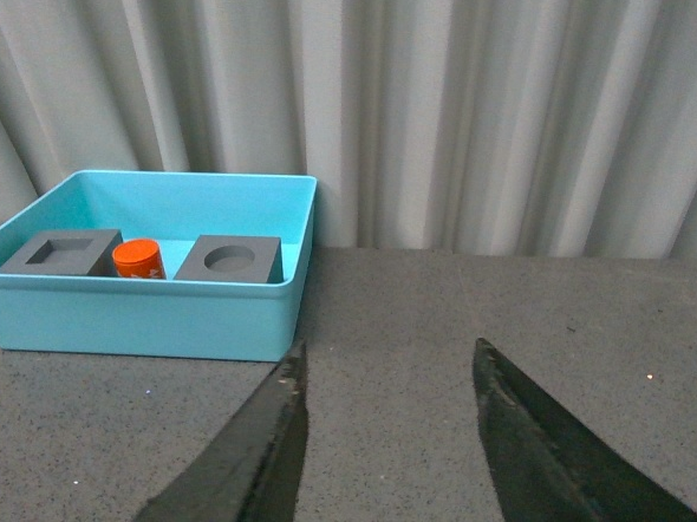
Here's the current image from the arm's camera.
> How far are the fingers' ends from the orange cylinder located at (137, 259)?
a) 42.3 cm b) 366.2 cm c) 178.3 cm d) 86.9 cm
a
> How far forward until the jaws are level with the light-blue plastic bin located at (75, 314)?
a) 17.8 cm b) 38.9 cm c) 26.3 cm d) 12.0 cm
c
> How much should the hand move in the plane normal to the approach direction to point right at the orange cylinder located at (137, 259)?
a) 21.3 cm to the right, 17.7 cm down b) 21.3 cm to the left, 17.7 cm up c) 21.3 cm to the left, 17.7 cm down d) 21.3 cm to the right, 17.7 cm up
c
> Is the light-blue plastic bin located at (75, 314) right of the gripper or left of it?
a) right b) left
b
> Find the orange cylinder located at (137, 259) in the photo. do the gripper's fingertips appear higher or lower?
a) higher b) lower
b
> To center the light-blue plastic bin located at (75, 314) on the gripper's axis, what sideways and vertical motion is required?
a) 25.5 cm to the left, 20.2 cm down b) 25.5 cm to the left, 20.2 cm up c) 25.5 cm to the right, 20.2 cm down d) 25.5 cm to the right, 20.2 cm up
a
